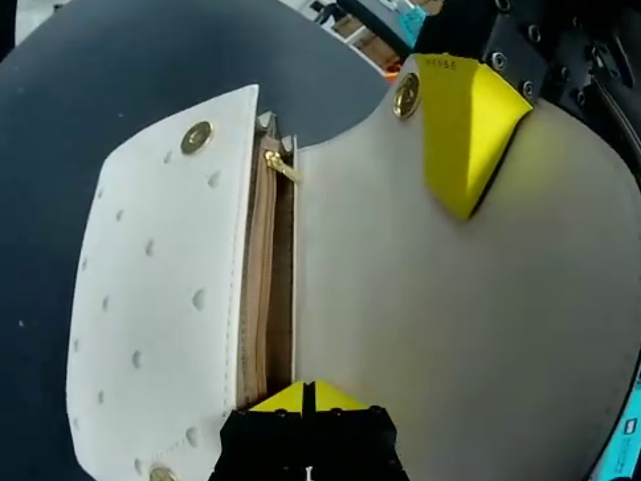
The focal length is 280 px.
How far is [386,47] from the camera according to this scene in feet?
8.02

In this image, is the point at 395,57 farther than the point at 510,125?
Yes

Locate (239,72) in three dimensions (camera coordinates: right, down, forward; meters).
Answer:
(-0.094, -0.208, 0.286)

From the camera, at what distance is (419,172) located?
0.09 metres

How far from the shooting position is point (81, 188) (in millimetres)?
151

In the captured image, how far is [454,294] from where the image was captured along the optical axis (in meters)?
0.07

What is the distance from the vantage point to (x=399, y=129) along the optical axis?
0.10m

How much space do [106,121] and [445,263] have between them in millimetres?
264

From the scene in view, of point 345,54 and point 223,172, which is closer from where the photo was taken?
point 223,172

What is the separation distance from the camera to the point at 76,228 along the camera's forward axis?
0.471 feet

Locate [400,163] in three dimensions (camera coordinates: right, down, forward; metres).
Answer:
(0.029, -0.029, 0.098)

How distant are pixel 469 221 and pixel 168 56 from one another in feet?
1.08

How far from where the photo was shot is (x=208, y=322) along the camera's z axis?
9.3 cm

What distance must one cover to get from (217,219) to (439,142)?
8.2 cm

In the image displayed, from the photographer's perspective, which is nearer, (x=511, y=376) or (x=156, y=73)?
(x=511, y=376)

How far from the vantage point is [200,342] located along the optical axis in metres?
0.09

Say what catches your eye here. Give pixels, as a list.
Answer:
- white bag [163, 280]
- dark worktop [17, 146]

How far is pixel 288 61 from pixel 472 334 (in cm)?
42.0
